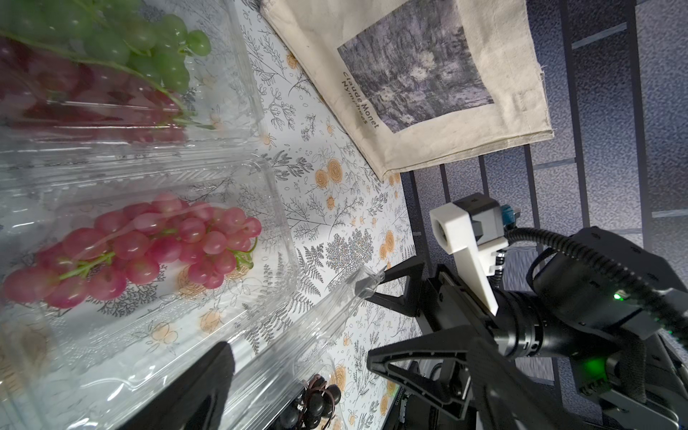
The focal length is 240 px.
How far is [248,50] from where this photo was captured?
294 mm

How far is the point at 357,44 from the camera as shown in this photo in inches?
12.86

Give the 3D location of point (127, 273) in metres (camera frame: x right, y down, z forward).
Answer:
(-0.144, 0.037, 0.158)

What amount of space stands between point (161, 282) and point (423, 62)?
356mm

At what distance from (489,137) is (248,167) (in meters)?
0.369

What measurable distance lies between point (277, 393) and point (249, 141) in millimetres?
269

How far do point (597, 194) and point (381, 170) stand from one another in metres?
0.442

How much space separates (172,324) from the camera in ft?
0.661

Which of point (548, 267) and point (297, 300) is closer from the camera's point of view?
point (548, 267)

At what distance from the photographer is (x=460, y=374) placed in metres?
0.089

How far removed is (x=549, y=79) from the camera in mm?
494

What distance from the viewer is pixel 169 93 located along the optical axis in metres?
0.175

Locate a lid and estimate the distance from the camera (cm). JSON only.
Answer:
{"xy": [316, 320], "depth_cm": 32.7}

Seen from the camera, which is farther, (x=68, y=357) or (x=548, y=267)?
(x=548, y=267)

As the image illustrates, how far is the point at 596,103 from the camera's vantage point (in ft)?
1.524

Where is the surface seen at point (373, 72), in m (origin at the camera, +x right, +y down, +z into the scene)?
(0.038, -0.189, 0.347)

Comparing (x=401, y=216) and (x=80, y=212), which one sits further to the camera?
(x=401, y=216)

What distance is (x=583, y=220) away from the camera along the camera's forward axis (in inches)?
20.24
